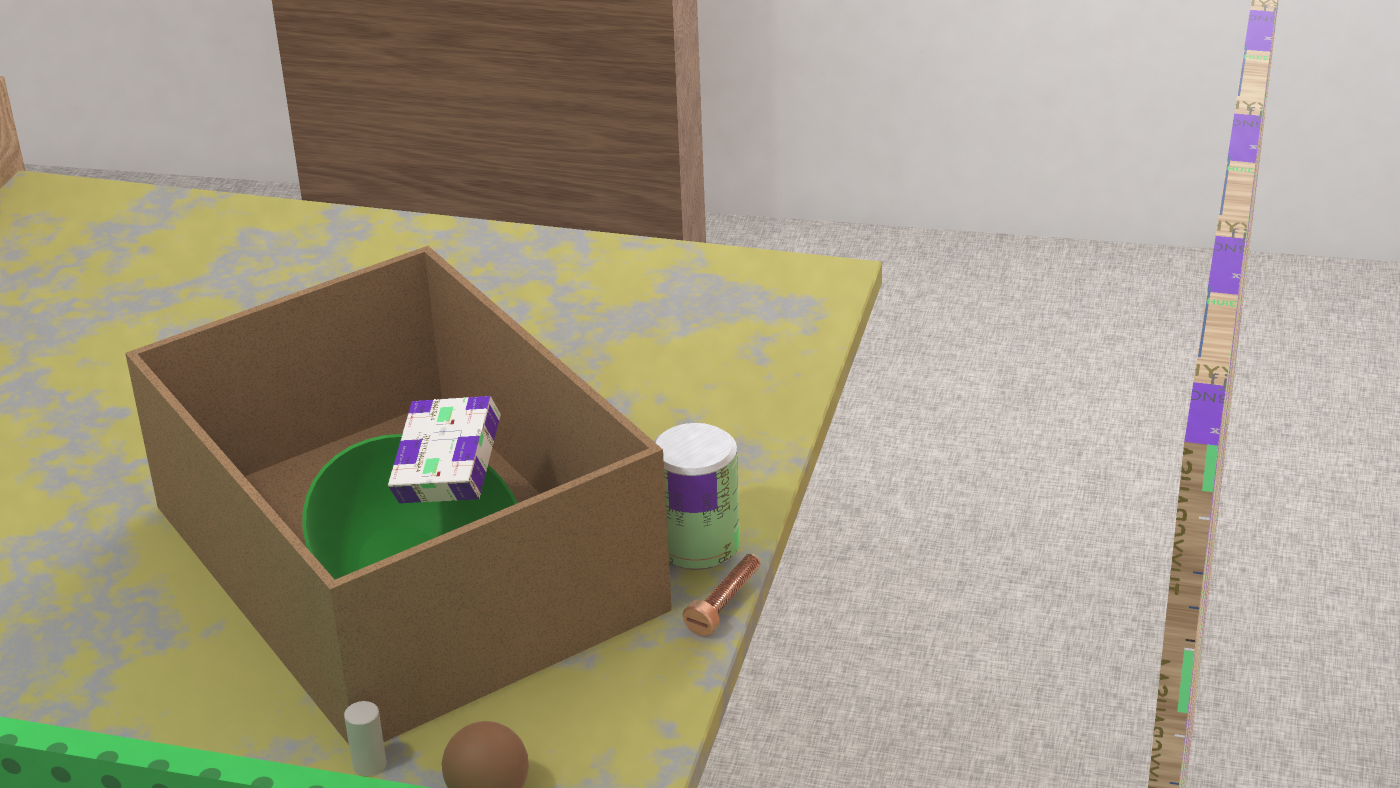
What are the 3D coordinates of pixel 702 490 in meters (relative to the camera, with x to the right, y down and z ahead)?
(0.002, 0.082, 1.971)

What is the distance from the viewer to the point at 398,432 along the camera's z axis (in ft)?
7.231

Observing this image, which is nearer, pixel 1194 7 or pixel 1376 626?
pixel 1376 626

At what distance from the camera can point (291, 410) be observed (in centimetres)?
215.0

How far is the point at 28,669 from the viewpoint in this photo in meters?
1.946

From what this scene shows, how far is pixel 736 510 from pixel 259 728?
1.458 ft

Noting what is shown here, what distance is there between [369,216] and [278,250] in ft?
0.368

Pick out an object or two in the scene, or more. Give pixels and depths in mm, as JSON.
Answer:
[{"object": "bolt", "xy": [709, 609], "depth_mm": 1937}, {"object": "box", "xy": [444, 450], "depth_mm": 1956}]

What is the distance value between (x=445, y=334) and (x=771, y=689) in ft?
4.111

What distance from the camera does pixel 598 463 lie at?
6.505 feet

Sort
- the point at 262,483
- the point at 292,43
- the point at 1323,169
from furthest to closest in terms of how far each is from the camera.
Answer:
the point at 1323,169 → the point at 292,43 → the point at 262,483

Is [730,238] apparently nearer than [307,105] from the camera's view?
No

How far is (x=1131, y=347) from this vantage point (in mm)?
3968

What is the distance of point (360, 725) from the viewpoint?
179.5cm

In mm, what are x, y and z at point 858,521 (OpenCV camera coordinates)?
(245, 197, 3598)

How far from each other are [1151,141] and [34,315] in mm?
2307

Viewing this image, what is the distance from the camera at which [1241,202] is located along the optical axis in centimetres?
162.4

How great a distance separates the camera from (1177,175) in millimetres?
4154
